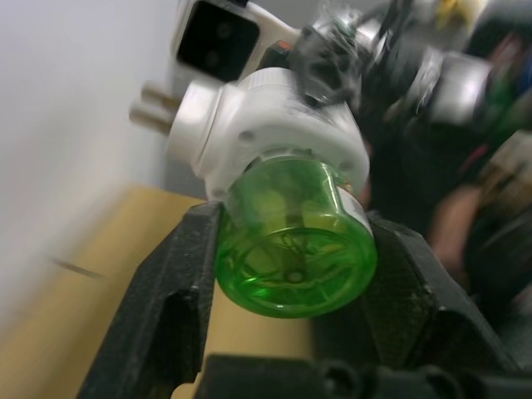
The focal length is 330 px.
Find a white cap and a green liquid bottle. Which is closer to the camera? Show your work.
White cap: at (193, 122), depth ≈ 11.0 cm
Green liquid bottle: at (296, 257), depth ≈ 8.5 cm
Compare the depths: 8.5 < 11.0
Closer: green liquid bottle
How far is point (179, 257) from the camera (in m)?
0.070
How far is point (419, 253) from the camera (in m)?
0.076
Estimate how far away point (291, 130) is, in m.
0.103
